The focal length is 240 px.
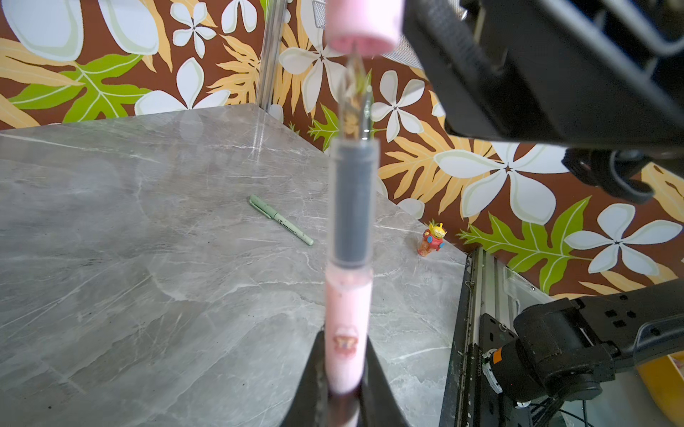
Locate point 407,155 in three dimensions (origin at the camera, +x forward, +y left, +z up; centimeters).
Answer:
(60.4, -16.8, 13.1)

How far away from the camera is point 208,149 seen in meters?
0.491

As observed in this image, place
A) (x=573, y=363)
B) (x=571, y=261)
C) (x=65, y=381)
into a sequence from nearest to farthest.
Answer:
(x=65, y=381)
(x=573, y=363)
(x=571, y=261)

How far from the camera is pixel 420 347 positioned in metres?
0.354

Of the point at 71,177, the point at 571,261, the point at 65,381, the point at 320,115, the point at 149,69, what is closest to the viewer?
the point at 65,381

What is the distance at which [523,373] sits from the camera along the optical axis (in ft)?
0.973

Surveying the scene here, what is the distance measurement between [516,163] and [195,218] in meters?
0.610

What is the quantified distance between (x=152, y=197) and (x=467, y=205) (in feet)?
2.070

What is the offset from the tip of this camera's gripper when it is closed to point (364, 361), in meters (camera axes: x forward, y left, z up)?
(-0.018, -0.008, 0.006)

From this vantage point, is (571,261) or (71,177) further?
(571,261)

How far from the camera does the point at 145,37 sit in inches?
17.17

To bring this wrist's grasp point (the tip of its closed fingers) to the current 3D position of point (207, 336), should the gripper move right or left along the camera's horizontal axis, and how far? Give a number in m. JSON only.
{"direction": "left", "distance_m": 0.147}

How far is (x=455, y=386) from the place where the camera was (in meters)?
0.331

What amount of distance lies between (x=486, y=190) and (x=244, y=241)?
519 mm

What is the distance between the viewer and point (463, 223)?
1.978 feet

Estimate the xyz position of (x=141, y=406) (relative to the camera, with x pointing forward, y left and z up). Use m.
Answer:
(0.212, 0.176, -0.162)

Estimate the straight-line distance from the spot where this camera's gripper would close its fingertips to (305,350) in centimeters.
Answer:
23.1

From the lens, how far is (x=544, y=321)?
286 mm

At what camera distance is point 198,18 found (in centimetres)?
49.0

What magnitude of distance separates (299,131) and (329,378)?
74.0cm

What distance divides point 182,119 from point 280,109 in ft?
0.953

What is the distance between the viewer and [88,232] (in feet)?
0.973

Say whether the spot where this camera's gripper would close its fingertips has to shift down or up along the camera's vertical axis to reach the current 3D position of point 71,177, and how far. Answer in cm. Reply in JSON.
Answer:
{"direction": "up", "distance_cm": 9.5}

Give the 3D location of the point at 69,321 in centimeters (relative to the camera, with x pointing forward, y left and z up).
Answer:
(23.3, 26.4, -10.1)

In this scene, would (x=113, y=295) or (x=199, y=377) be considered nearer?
(x=199, y=377)

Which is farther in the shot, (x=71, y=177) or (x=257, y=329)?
(x=71, y=177)

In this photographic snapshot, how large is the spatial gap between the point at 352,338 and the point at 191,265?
0.323 metres
